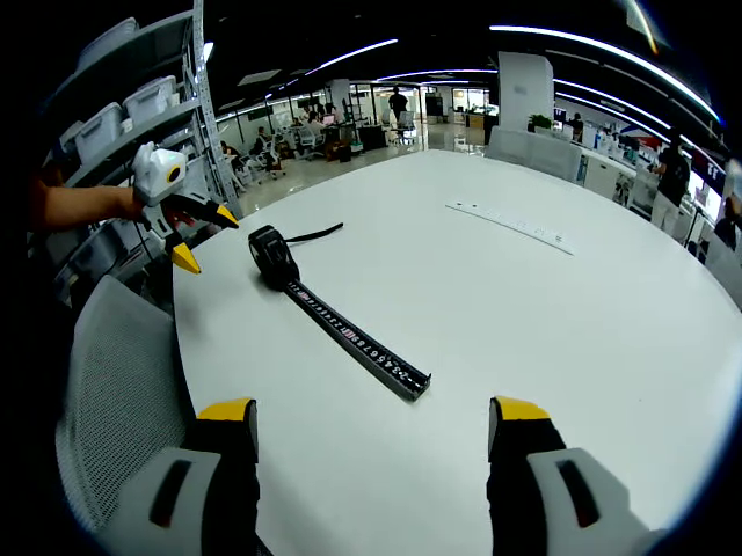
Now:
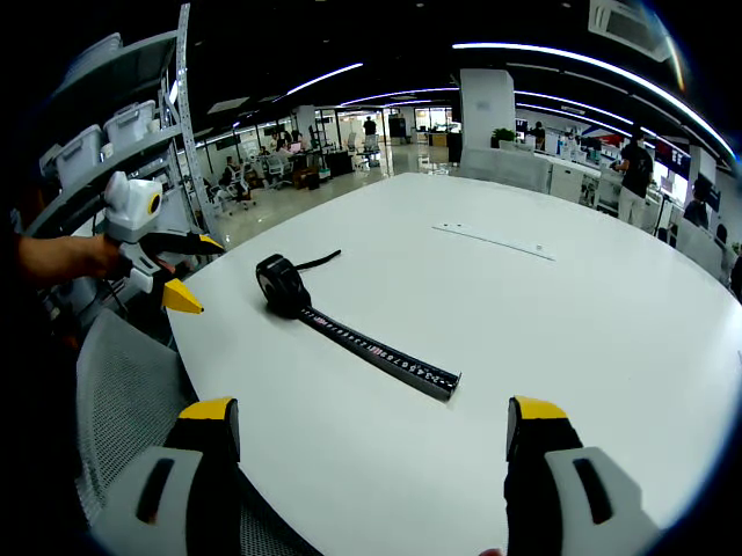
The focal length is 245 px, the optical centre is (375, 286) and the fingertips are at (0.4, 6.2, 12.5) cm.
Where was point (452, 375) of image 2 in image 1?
[421, 374]
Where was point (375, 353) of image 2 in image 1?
[346, 337]
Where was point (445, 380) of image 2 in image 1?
[414, 378]
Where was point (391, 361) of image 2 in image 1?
[360, 348]
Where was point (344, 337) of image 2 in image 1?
[322, 315]
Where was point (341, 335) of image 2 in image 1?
[319, 312]
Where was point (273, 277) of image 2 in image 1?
[260, 247]
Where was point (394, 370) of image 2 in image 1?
[363, 358]
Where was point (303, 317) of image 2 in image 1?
[288, 291]
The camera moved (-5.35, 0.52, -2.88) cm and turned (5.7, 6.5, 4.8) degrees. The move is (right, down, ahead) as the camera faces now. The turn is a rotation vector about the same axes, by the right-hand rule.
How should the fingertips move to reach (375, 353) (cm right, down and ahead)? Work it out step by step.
Match in image 1: (346, 337)
Lens distortion: small
With the camera's turn undone = (346, 337) rotated by (-5.7, -6.5, -4.8) degrees = (322, 368)
Parallax in x = 322 - 375 = -53 px
Pixels from centre = 322 - 375 = -53 px
Depth = (focal length * move right - pixels from centre * move ahead) / parallax = (245 * (-5.35) - (-53) * (-2.88)) / (-53) = (-1310.75 - 152.64) / (-53) = -1463.39 / (-53) = 27.6 cm
Right of the camera ≈ 0.0 cm
Down from the camera ≈ 7.7 cm
Offset = (right, down, depth) - fingertips = (0.0, 7.7, 27.6) - (0.4, 6.2, 12.5) = (-0.4, 1.5, 15.1) cm
Would closing now pinch that exact spot? no
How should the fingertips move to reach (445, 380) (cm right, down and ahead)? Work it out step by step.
Match in image 1: (414, 378)
Lens distortion: too large to triangulate
Estimated depth ≈ 23.5 cm
Right of the camera ≈ 7.4 cm
Down from the camera ≈ 9.8 cm
Offset = (right, down, depth) - fingertips = (7.4, 9.8, 23.5) - (0.4, 6.2, 12.5) = (7.0, 3.6, 11.0) cm
Would closing now pinch that exact spot? no
